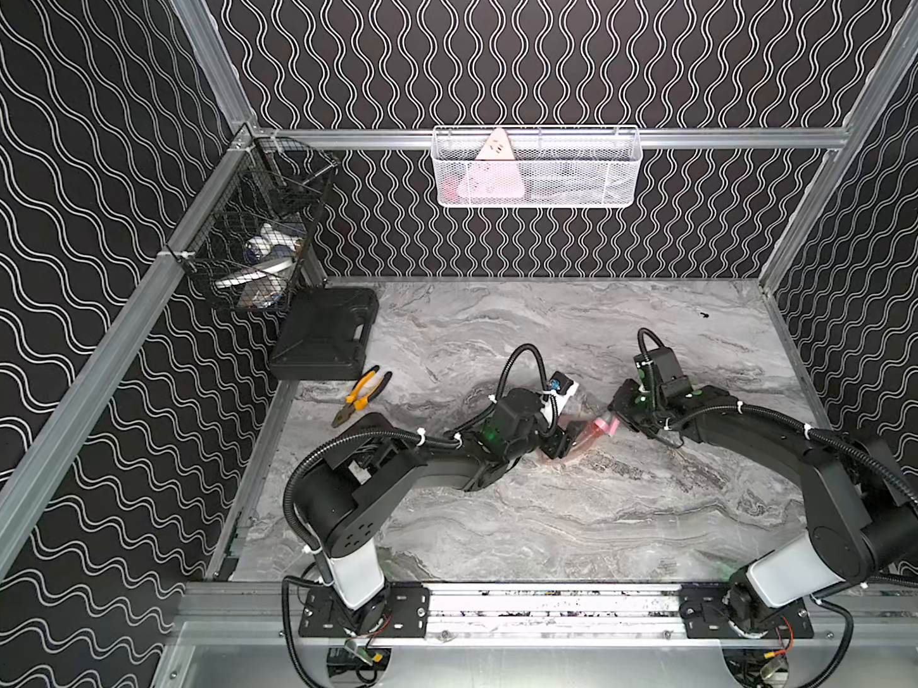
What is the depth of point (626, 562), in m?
0.81
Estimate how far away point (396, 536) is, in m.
0.84
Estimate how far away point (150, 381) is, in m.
0.70
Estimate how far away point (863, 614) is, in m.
0.77
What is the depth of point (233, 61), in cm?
85.7
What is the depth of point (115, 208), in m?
0.63
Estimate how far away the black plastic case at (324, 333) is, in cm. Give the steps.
Actual span ≈ 19.4 cm
Opposite edges: (278, 333), (369, 333)
Span in pixels = 369 - 278 = 91 px
Focal length ≈ 470 px
Depth = focal length · actual span / span in pixels = 470 · 19.4 / 91 = 100.2 cm
